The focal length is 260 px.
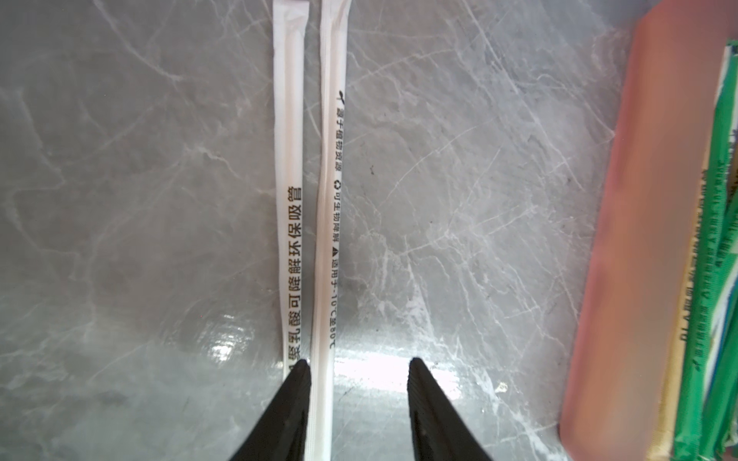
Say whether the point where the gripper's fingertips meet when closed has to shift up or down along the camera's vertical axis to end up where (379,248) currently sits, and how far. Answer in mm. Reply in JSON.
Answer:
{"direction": "up", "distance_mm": 40}

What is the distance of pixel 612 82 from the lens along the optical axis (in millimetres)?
149

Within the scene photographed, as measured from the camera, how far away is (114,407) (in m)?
0.112

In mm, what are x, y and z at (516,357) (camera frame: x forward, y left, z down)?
(147, -88, 70)

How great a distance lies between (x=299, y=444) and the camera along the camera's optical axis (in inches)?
2.35

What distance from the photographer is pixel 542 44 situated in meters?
0.140

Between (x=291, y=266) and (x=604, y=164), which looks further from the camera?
(x=604, y=164)

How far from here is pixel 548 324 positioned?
14.9 centimetres

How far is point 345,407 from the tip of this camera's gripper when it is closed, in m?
0.049

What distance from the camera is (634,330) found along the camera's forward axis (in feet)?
0.407

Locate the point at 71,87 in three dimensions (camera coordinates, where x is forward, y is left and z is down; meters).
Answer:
(0.104, 0.118, -0.053)

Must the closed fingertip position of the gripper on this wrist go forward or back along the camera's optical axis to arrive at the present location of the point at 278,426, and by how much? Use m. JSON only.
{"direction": "back", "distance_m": 0.032}

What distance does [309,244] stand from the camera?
0.402ft

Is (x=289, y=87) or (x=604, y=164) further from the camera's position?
(x=604, y=164)

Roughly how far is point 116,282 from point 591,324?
0.783ft

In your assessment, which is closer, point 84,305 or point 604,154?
point 84,305

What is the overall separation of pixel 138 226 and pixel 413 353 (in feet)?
0.458

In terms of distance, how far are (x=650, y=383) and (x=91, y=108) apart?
0.864 ft

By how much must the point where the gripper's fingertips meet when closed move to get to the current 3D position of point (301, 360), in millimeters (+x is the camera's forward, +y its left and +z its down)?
(2, 23, -3)

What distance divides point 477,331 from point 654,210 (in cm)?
10.0

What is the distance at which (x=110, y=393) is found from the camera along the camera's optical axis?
0.111 meters

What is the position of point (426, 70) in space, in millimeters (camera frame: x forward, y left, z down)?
(129, -32, -73)

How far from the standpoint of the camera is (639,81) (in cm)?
14.2

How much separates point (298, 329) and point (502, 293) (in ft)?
0.363

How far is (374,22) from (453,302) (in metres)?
0.137
